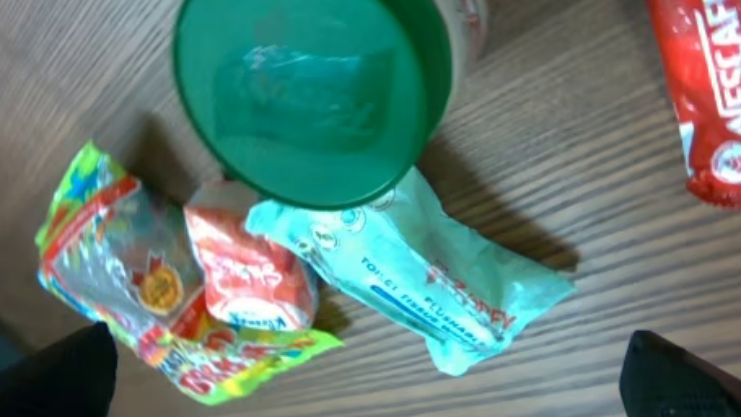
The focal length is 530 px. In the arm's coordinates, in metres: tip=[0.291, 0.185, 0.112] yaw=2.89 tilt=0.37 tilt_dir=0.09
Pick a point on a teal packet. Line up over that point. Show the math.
Teal packet: at (458, 289)
Going straight down, the gripper lands at: (485, 88)
Gap right in the picture: about 0.003 m
Gap up in the picture: about -0.067 m
Picture right, in the arm's axes = (cos(yaw), sin(yaw)) = (cos(2.89), sin(2.89)) = (-0.969, 0.249)
Picture up, in the arm's axes = (-sin(yaw), cos(yaw)) = (-0.249, -0.969)
Move = gap right * picture right + gap up * picture up = 0.003 * (-0.969, 0.249) + (-0.067) * (-0.249, -0.969) = (0.014, 0.066) m
New position = tip + move = (0.291, 0.185) + (0.014, 0.066) = (0.305, 0.251) m
Distance to move = sqrt(0.014^2 + 0.066^2) = 0.067 m
Lined up before moving (within 0.02 m)? 0.067 >= 0.02, so no
